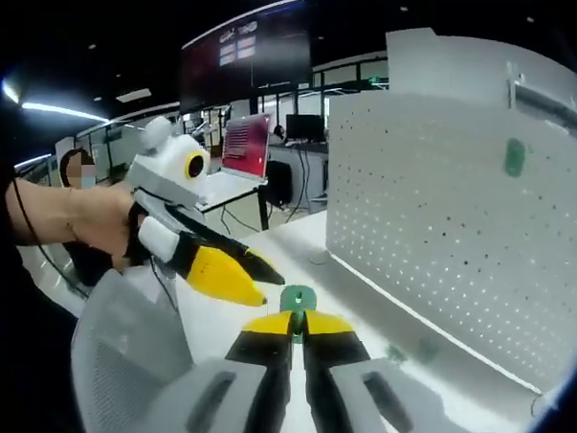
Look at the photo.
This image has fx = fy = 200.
<question>Can you tell me whether the surface at (x=188, y=85) or the surface at (x=316, y=102) is closer to the camera?</question>
<answer>The surface at (x=188, y=85).</answer>
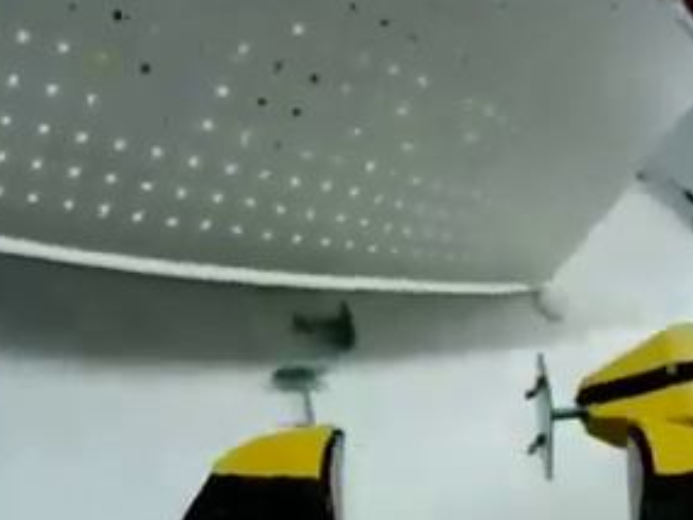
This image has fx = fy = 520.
<question>Can you tell me whether the surface at (x=560, y=234) or the surface at (x=246, y=171) is closer to the camera?</question>
<answer>The surface at (x=246, y=171).</answer>
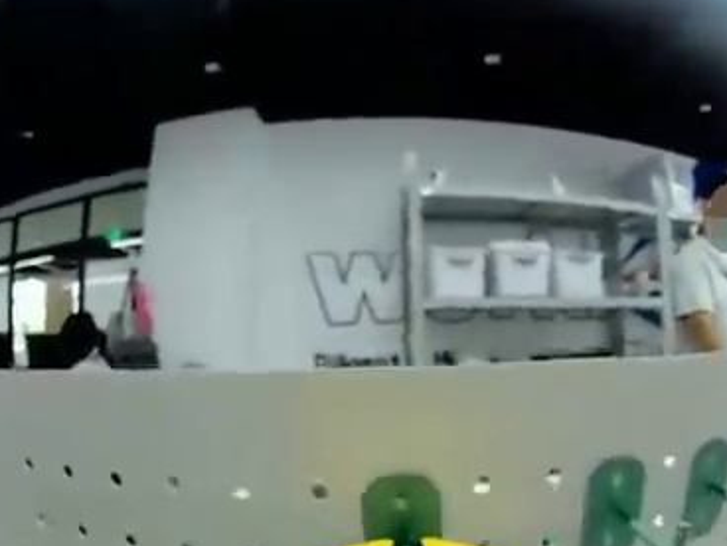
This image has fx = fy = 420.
<question>Can you tell me whether the surface at (x=93, y=323) or the surface at (x=457, y=335) is closer to the camera?</question>
<answer>The surface at (x=93, y=323).</answer>
